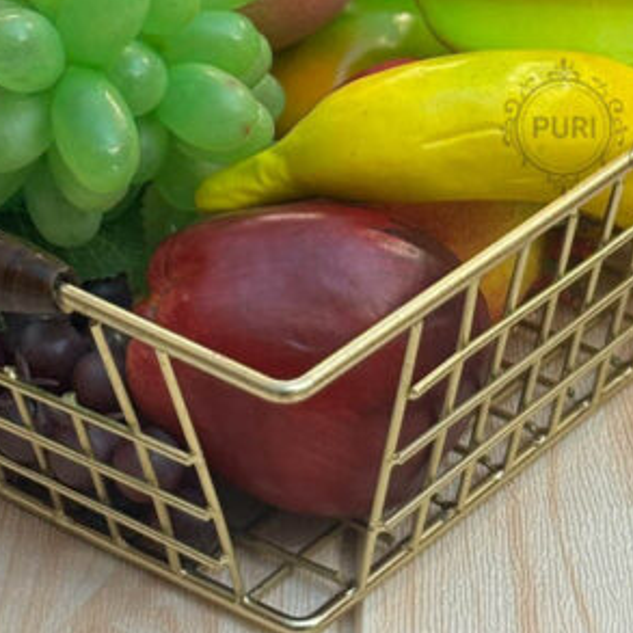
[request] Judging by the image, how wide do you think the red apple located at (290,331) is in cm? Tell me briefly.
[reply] Close to 8.7 cm.
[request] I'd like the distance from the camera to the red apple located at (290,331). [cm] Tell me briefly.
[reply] Approximately 79.1 cm.
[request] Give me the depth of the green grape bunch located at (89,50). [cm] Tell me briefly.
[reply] It's about 79.6 cm away.
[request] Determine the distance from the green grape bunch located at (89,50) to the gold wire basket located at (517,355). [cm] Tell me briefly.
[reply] Best guess: 18.0 cm.
